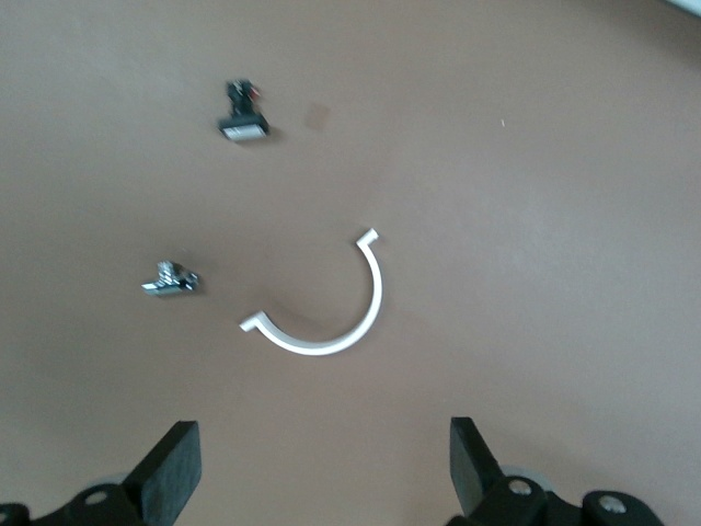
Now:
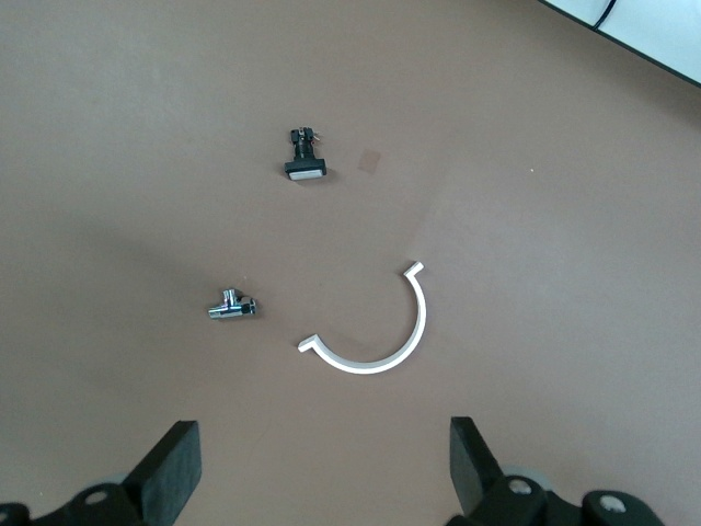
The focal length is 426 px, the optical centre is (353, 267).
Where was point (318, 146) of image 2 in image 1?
[258, 101]
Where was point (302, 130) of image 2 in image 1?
[239, 83]
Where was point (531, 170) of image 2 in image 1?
[502, 123]
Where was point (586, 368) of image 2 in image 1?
[566, 349]
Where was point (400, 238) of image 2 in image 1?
[352, 203]
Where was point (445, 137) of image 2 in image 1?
[401, 87]
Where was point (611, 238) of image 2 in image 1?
[595, 200]
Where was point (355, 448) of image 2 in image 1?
[309, 436]
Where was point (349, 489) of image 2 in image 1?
[304, 480]
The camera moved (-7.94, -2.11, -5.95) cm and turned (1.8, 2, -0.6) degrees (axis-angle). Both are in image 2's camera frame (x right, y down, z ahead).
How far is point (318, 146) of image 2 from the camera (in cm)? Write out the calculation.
Match in image 1: (258, 101)
Lens distortion: small
With the camera's turn undone = (258, 101) rotated by (-1.8, -2, 0.6) degrees = (245, 114)
Shift in x = 245 - 318 = -73 px
Pixels from centre = 245 - 353 = -108 px
Depth = (focal length * move right - pixels from centre * move ahead) / shift = (426 * (-7.94) - (-108) * (-5.95)) / (-73) = (-3382.44 - 642.6) / (-73) = -4025.04 / (-73) = 55.1 cm
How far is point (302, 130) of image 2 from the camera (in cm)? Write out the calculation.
Match in image 1: (239, 83)
Lens distortion: small
With the camera's turn undone = (239, 83) rotated by (-1.8, -2, 0.6) degrees = (226, 96)
Shift in x = 226 - 302 = -76 px
Pixels from centre = 226 - 353 = -127 px
Depth = (focal length * move right - pixels from centre * move ahead) / shift = (426 * (-7.94) - (-127) * (-5.95)) / (-76) = (-3382.44 - 755.65) / (-76) = -4138.09 / (-76) = 54.4 cm
